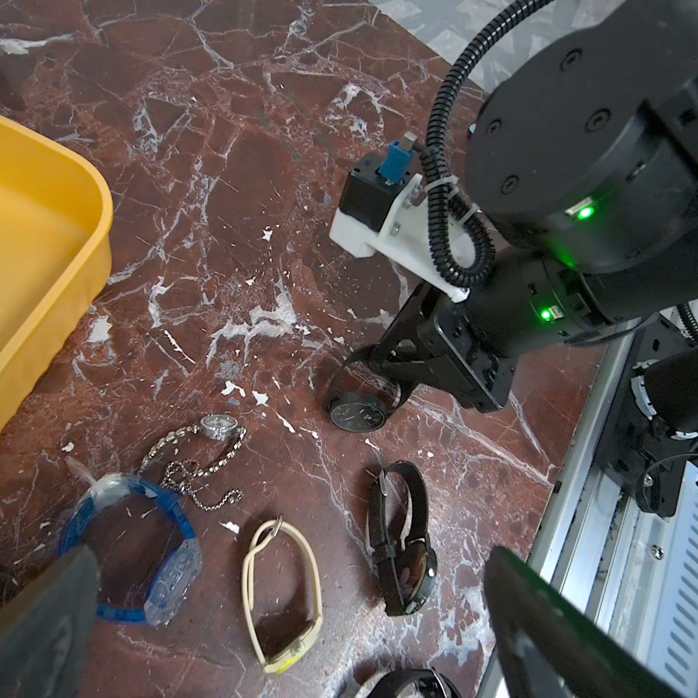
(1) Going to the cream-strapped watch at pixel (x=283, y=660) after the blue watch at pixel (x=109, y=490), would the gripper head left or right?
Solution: right
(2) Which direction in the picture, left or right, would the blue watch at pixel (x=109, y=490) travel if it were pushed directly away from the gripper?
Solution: left
